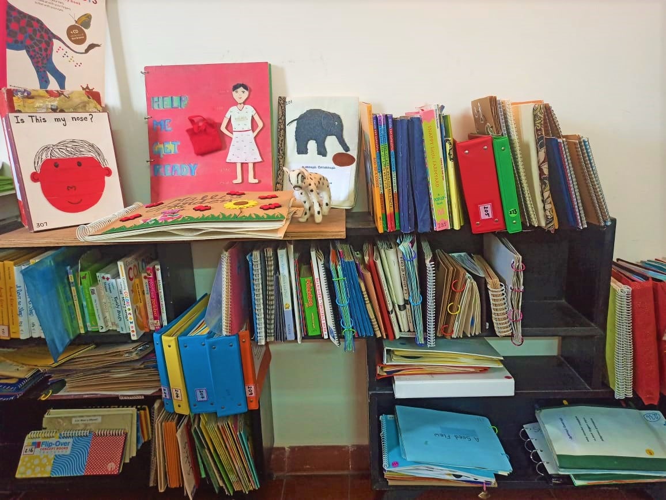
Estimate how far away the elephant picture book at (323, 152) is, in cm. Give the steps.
Endpoints: (333, 96), (333, 207)
Physical size ~ 34.6 cm
Apparent size = 207 - 96 = 111 px
Focal length ~ 480 px
Depth = focal length * physical size / apparent size = 480 * 34.6 / 111 = 149.6 cm
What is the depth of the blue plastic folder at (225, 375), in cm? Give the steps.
Endpoints: (222, 335), (232, 415)
Physical size ~ 23.5 cm
Apparent size = sqrt((232 - 222)**2 + (415 - 335)**2) = 81 px
Depth = focal length * physical size / apparent size = 480 * 23.5 / 81 = 139.3 cm
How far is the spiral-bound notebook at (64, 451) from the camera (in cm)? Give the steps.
Endpoints: (20, 455), (124, 450)
Physical size ~ 35.0 cm
Apparent size = sqrt((124 - 20)**2 + (455 - 450)**2) = 104 px
Depth = focal length * physical size / apparent size = 480 * 35.0 / 104 = 161.5 cm
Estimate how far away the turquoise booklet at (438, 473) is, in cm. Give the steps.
Endpoints: (383, 471), (494, 474)
Physical size ~ 33.3 cm
Apparent size = sqrt((494 - 383)**2 + (474 - 471)**2) = 111 px
Depth = focal length * physical size / apparent size = 480 * 33.3 / 111 = 144.0 cm
